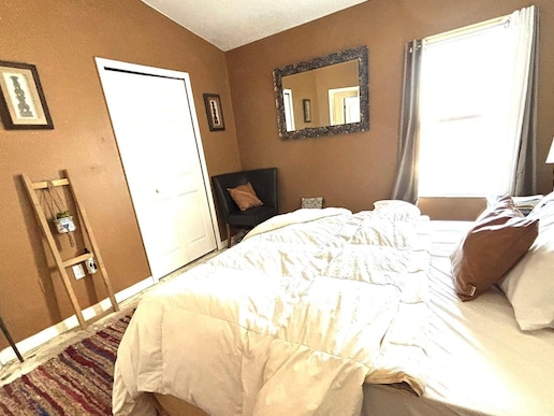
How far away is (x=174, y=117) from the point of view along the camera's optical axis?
3.12 metres

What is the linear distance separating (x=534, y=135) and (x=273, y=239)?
2.44 meters

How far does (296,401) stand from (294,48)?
353cm

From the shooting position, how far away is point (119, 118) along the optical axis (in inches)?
102

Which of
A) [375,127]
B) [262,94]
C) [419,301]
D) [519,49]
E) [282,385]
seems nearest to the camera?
[282,385]

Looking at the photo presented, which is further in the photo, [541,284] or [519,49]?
[519,49]

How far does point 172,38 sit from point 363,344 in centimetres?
350

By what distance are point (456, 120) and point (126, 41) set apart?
10.7ft

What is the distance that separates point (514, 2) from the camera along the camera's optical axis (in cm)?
231

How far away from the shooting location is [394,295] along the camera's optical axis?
102 cm

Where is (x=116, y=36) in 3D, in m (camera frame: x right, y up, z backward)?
(-1.44, 1.53, -2.61)

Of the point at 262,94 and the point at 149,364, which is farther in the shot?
the point at 262,94

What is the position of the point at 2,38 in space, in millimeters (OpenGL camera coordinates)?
(-1815, 1110, -1934)

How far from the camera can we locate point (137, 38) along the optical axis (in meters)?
2.78

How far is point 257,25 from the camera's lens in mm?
3225

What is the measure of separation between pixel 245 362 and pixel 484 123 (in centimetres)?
301

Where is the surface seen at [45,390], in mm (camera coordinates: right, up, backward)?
(-1335, -1063, -1537)

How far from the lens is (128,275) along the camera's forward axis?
261 centimetres

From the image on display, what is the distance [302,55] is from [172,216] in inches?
94.1

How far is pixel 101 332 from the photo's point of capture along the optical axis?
2031 mm

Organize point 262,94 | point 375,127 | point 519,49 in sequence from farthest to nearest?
1. point 262,94
2. point 375,127
3. point 519,49

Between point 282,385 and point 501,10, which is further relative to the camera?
point 501,10

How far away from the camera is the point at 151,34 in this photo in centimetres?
290
